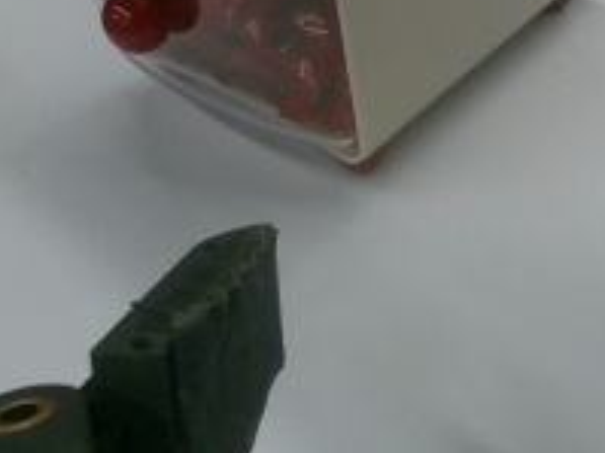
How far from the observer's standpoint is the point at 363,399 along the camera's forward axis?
6.35 inches

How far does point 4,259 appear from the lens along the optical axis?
0.221 m

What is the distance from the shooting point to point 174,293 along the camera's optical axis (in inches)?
3.23

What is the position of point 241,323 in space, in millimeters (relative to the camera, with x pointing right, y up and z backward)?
(-7, -12, -86)

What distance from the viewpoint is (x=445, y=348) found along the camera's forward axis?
0.166 m

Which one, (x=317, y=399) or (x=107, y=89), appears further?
(x=107, y=89)

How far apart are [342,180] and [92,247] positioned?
7.8 cm

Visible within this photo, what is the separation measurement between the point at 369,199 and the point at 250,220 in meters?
0.037

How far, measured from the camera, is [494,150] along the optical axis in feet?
0.696

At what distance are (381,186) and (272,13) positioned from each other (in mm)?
64

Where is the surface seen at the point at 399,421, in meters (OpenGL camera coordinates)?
(0.023, -0.046, -0.155)

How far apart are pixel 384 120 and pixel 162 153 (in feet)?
0.291

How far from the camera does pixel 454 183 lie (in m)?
0.205

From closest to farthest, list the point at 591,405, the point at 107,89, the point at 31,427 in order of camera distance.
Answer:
1. the point at 31,427
2. the point at 591,405
3. the point at 107,89

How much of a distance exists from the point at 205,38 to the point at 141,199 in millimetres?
58

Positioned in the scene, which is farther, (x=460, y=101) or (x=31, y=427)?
(x=460, y=101)

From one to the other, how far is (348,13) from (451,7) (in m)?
0.047

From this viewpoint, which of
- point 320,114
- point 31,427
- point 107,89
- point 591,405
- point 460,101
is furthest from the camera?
point 107,89

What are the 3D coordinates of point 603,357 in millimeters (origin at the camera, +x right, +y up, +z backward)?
(75, -33, -154)

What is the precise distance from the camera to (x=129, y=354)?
0.228 ft

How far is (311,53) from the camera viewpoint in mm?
174

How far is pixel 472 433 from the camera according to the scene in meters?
0.149
